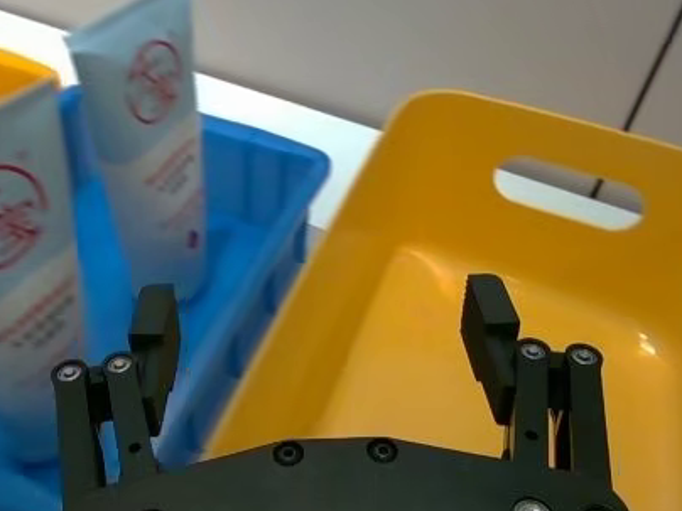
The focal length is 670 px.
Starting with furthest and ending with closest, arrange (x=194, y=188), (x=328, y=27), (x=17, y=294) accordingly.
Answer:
(x=328, y=27) > (x=194, y=188) > (x=17, y=294)

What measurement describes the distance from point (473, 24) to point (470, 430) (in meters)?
0.260

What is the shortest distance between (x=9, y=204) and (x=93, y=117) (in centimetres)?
6.1

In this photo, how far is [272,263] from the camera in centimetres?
32.4

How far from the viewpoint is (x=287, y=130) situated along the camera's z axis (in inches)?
20.10

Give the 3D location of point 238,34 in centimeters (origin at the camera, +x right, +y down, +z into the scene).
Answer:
(-7.9, -17.0, 50.0)

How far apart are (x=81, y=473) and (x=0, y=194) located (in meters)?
0.125

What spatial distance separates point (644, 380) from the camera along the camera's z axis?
378 mm

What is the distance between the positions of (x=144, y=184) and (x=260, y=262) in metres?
0.066

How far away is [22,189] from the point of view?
0.221 m

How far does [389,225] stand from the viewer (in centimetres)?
38.2

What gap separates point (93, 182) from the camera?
1.430ft

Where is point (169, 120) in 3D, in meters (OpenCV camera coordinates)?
(-0.079, -0.062, 0.298)

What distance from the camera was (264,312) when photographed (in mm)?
343

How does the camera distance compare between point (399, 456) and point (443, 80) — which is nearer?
point (399, 456)

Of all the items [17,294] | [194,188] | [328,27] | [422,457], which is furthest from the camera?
[328,27]

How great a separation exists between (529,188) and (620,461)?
22.1 cm

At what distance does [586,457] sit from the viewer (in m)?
0.134

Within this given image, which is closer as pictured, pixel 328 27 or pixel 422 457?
pixel 422 457

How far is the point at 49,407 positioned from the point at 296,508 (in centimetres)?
20.2

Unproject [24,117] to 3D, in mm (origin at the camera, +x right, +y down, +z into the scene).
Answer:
(-104, -46, 210)

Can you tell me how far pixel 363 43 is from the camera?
472 millimetres
